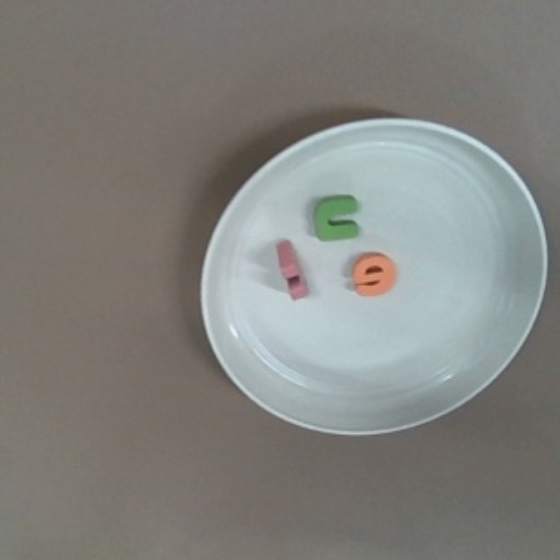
**Do you know how wide the beige plate is?
Options: 13.3cm | 19.6cm**
19.6cm

**So how far away from us is the beige plate in this picture?
Options: 44.4cm | 79.1cm**
44.4cm

